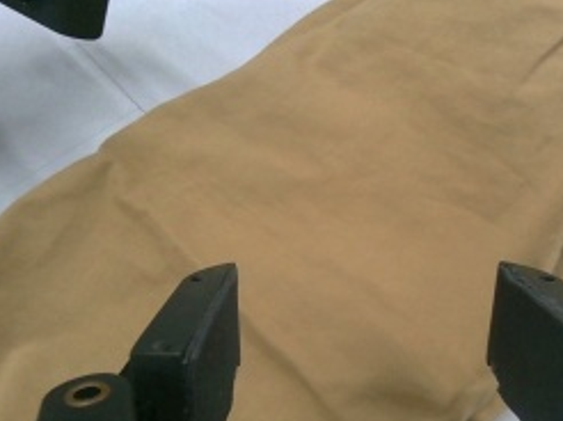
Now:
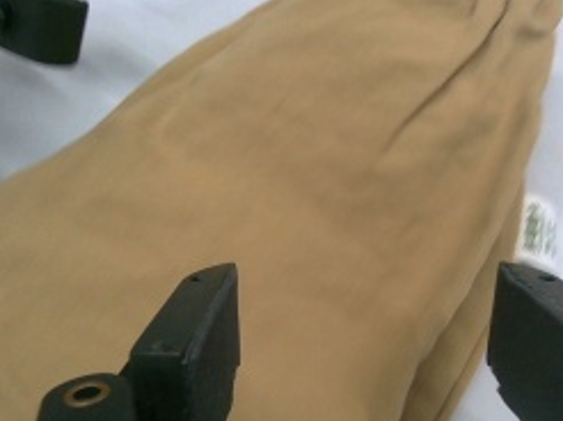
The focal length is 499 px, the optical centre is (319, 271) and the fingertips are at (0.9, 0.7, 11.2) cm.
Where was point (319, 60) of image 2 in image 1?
[463, 5]
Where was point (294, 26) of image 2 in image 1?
out of view
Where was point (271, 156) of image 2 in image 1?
[417, 85]
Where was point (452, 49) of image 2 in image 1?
out of view
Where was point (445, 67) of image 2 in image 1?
out of view
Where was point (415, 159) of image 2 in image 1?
[550, 88]
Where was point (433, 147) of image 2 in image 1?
out of view
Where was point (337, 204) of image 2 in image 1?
[478, 125]
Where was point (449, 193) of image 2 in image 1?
out of view
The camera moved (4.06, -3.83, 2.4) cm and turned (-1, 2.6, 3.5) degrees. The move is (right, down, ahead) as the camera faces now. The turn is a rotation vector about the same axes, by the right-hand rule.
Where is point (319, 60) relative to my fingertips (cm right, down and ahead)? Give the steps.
In image 1: (463, 5)
Lens distortion: small
Without the rotation = (463, 5) rotated by (1, -2.6, -3.5) degrees = (423, -11)
Shift in x = 423 - 319 = 104 px
Pixels from centre = 423 - 319 = 104 px
Depth = (focal length × move right - pixels from centre × move ahead) / shift = (499 × 4.06 - 104 × 2.4) / 104 = (2025.94 - 249.6) / 104 = 1776.34 / 104 = 17.1 cm
Right of the camera = (x - centre x) × depth / focal length = (319 - 319) × 17.1 / 499 = 0.0 cm
Down from the camera = (y - centre y) × depth / focal length = (60 - 271) × 17.1 / 499 = -7.2 cm
From the fingertips = (right, down, depth) - fingertips = (0.0, -7.2, 17.1) - (0.9, 0.7, 11.2) = (-0.9, -7.9, 5.9) cm
Is that point where the fingertips would close? no
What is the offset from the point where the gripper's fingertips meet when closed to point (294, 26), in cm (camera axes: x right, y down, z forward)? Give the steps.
In image 1: out of view, so can't triangulate
Estimated depth ≈ 17.4 cm
Right of the camera = (x - centre x) × depth / focal length = (294 - 319) × 17.4 / 499 = -0.9 cm
Down from the camera = (y - centre y) × depth / focal length = (26 - 271) × 17.4 / 499 = -8.5 cm
From the fingertips = (right, down, depth) - fingertips = (-0.9, -8.5, 17.4) - (0.9, 0.7, 11.2) = (-1.8, -9.2, 6.2) cm
Is that point where the fingertips would close? no
